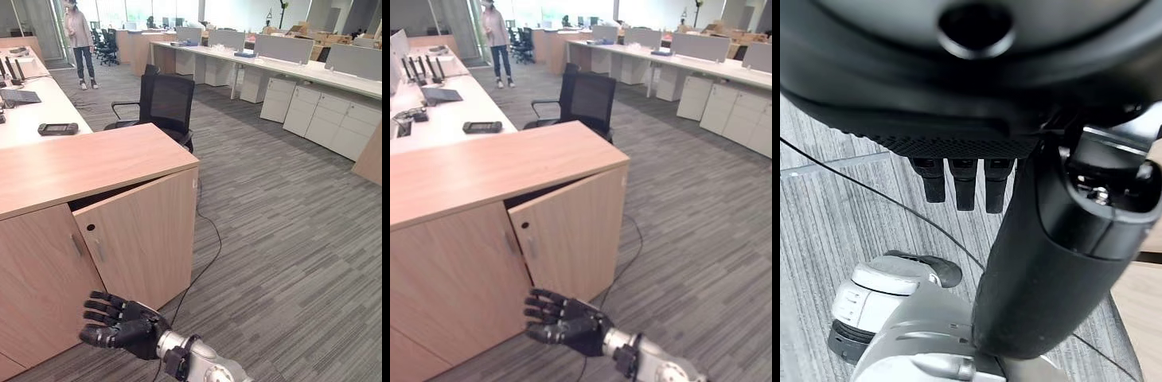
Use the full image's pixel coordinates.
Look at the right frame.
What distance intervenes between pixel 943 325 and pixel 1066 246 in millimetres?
144

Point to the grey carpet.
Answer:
[792,240]

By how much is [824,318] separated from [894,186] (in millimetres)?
318

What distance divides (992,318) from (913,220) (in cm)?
51.0

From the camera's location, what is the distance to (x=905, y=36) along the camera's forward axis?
0.137 ft

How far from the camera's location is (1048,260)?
63mm

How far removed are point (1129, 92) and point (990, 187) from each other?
4.51 inches

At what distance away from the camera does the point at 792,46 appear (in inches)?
1.85

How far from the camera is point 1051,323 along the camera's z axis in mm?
78

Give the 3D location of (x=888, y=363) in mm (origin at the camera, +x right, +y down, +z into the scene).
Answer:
(-46, 96, 135)

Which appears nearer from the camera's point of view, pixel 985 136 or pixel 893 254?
pixel 985 136

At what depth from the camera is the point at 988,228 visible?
60.2 centimetres

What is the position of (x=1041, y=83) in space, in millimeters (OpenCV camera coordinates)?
(13, -20, 45)

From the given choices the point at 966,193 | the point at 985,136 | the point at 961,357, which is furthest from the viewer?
the point at 966,193

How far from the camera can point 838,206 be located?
56.0 centimetres

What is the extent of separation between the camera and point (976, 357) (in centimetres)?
12.9

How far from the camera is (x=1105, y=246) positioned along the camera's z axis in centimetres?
5.6

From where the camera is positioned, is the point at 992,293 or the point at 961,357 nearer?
the point at 992,293
